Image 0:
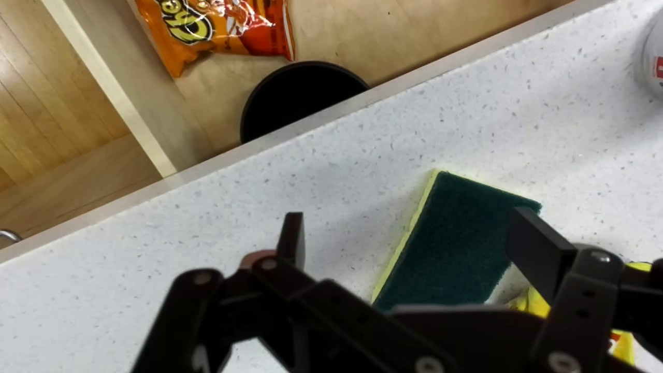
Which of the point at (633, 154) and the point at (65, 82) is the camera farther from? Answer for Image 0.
the point at (65, 82)

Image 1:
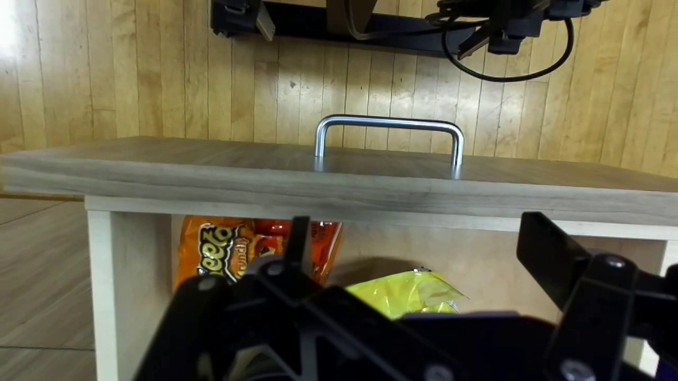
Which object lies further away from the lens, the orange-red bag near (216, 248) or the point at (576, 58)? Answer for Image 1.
the point at (576, 58)

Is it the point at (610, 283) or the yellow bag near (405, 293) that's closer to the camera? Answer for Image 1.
the point at (610, 283)

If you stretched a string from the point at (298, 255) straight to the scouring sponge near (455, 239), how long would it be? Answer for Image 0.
0.140 meters

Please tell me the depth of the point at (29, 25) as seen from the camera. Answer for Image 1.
0.945 meters

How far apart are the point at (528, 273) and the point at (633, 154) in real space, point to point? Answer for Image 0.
0.151 meters

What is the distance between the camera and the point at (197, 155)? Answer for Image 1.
0.240 meters

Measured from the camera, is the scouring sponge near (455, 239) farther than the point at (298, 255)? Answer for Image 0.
yes

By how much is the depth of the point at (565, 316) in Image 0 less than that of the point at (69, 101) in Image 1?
0.878 meters

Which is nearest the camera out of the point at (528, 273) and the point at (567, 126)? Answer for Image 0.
the point at (528, 273)

